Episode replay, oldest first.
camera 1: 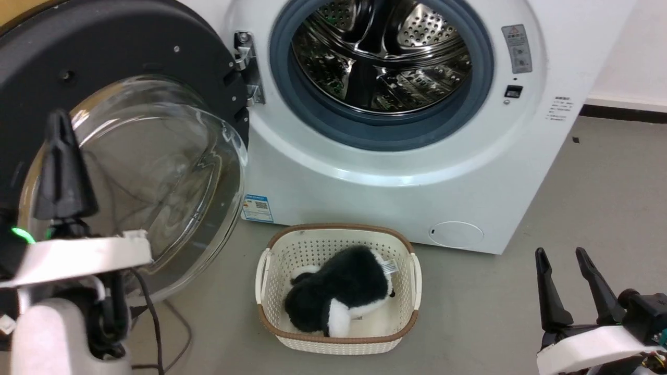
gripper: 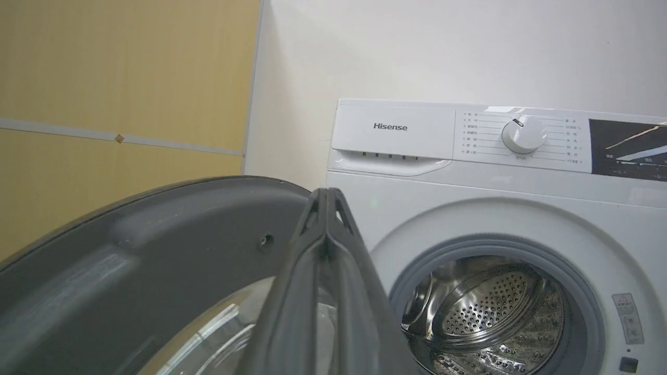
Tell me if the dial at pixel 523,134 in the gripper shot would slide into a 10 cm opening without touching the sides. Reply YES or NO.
YES

